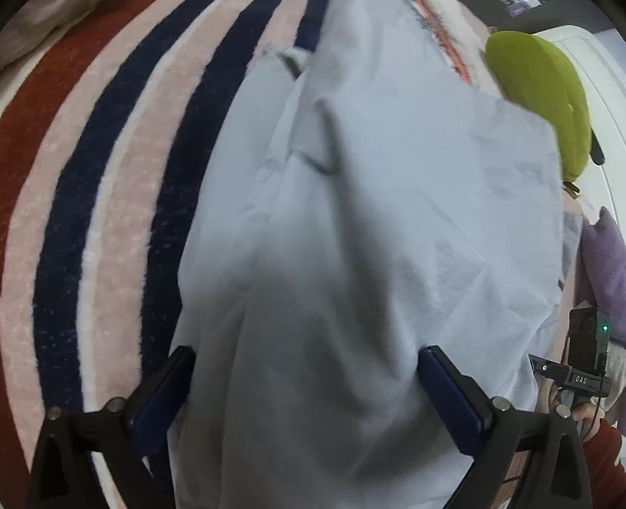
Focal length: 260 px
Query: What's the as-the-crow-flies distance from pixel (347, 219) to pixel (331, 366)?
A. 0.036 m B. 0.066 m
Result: B.
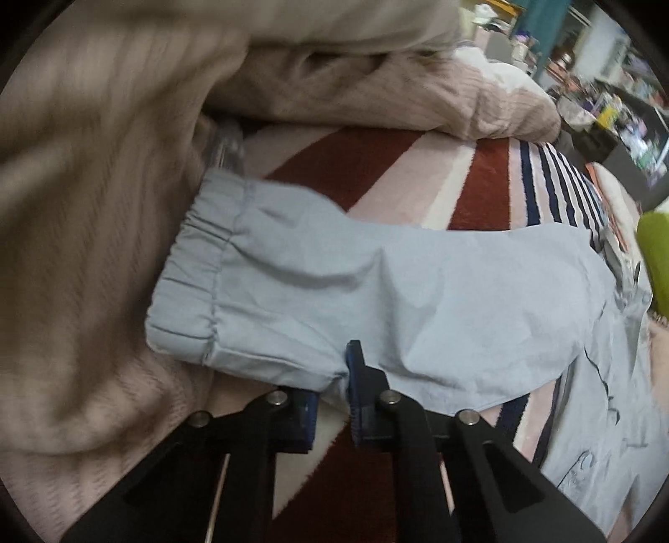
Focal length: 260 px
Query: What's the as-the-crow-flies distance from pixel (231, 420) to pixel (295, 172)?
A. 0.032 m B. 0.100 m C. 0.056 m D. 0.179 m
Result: D.
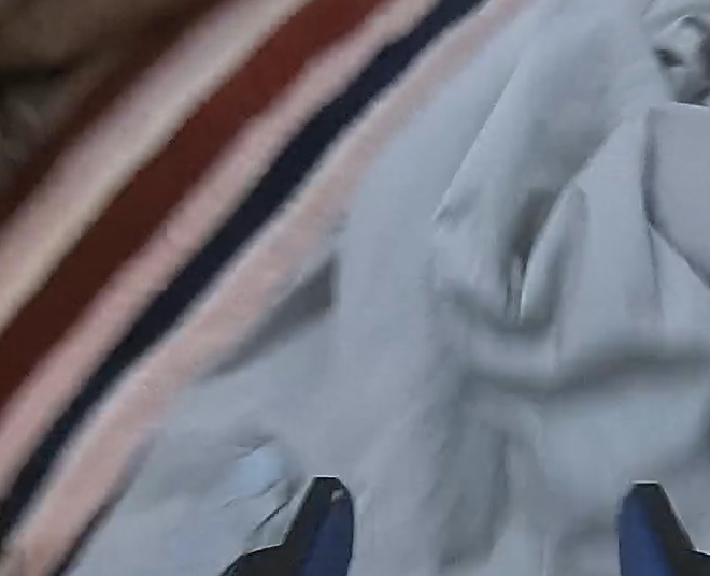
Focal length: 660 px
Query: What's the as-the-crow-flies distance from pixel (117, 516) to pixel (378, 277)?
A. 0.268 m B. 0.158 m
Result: B.
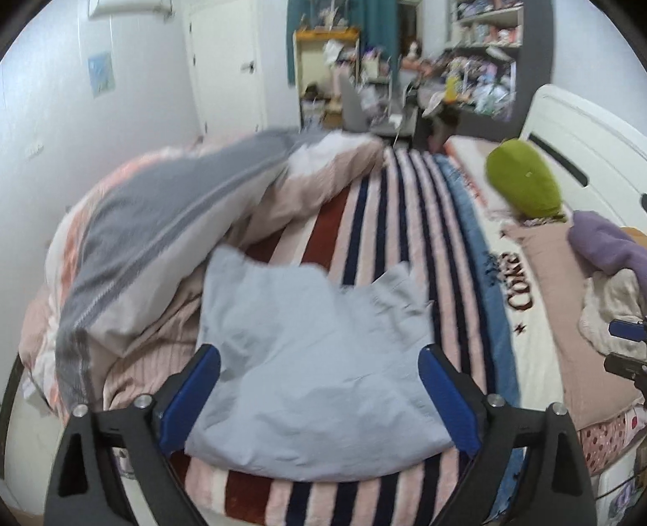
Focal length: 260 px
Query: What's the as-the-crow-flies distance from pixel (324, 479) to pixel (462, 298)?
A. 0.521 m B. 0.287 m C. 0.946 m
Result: A.
